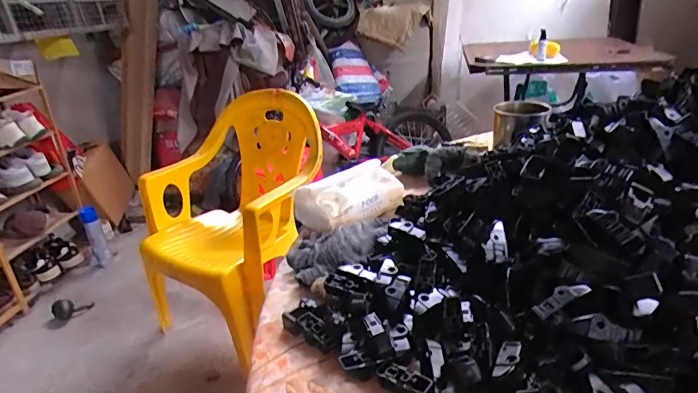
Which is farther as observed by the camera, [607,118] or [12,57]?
[12,57]

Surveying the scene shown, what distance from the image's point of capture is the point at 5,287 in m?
1.549

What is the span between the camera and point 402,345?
0.388 m

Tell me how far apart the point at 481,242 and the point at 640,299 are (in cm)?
15.8

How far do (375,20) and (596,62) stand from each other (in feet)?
4.333

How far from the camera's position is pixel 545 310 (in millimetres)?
361

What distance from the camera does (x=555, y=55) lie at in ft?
6.470

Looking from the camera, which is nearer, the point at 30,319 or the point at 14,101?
the point at 14,101

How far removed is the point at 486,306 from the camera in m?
0.411

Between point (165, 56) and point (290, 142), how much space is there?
101.9 cm

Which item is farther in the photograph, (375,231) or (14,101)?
(14,101)

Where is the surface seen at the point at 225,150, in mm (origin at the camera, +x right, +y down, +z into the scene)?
(-596, -223, 2113)

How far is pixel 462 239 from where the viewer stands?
0.482 meters

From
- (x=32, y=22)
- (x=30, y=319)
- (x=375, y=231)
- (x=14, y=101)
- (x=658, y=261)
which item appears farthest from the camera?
(x=30, y=319)

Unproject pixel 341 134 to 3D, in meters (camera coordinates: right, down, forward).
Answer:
(-0.040, -0.330, 2.326)

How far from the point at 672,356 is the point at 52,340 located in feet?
5.702

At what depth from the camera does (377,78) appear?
2889 millimetres

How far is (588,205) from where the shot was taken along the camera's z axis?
429mm

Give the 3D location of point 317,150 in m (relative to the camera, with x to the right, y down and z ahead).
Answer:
(-0.097, -0.139, 1.337)

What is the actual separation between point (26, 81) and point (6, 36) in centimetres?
21.5

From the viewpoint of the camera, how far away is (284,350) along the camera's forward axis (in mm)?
415

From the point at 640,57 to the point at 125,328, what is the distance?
2.333 meters

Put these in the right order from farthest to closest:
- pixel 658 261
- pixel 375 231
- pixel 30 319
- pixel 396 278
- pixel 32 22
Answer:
pixel 30 319
pixel 32 22
pixel 375 231
pixel 396 278
pixel 658 261
